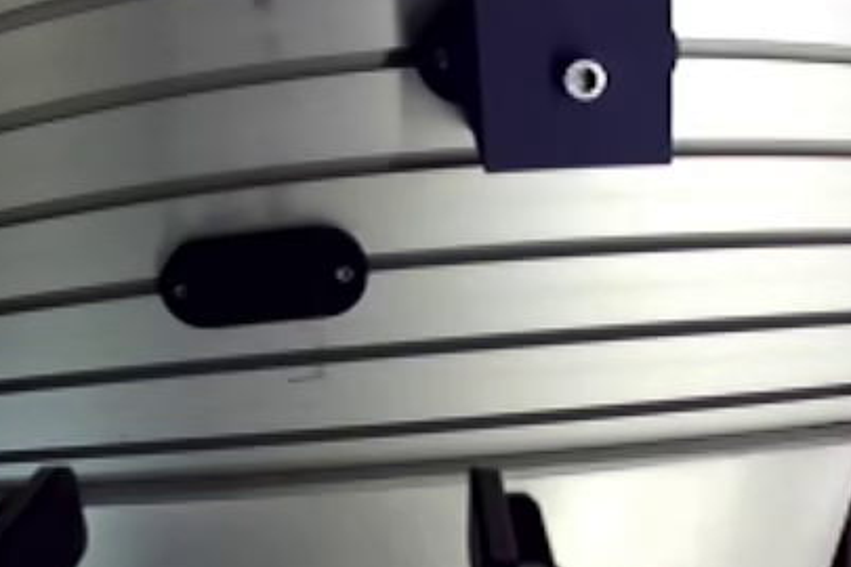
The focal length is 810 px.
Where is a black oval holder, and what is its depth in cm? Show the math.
Pixel: (278, 274)
Edge pixels: (158, 287), (367, 266)
Apparent size = √((367 − 158)² + (287 − 266)²) = 210 px
Actual size ≈ 10.5 cm
Depth = focal length × actual size / apparent size = 810 × 10.5 / 210 = 40.5 cm
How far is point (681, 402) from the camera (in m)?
0.45
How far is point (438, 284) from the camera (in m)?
0.40
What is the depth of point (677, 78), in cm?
34.3
